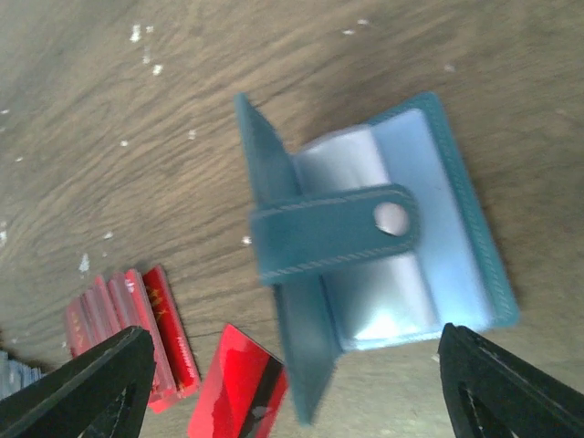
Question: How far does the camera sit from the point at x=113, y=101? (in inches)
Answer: About 11.5 in

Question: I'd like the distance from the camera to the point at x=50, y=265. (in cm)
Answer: About 33.4 cm

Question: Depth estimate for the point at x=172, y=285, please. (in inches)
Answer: About 9.7 in

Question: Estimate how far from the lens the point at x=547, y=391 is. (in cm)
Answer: About 6.1 cm

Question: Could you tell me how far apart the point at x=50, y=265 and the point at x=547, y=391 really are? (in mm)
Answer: About 385 mm

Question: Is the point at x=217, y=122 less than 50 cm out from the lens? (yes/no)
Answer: Yes

